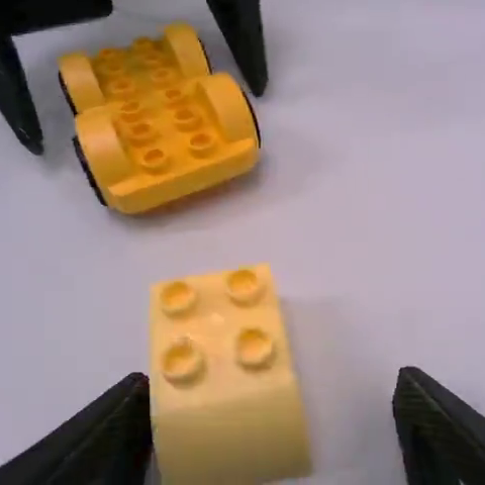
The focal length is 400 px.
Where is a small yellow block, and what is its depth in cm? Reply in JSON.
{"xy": [228, 426], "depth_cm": 8.2}
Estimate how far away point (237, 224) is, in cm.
14.2
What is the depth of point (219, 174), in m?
0.135
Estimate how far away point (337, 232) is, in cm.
13.6
